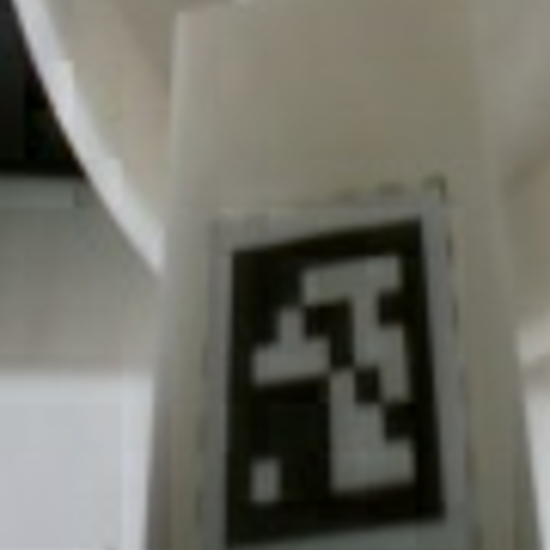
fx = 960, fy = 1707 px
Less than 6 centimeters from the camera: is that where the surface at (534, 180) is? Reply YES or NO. NO
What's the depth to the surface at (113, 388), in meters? ~0.136 meters
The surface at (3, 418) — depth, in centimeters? ~13.7 centimeters
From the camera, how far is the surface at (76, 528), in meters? ~0.143 meters
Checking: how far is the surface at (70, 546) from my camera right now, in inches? ~5.7 inches
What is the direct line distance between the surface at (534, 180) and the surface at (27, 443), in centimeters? ~7.9 centimeters
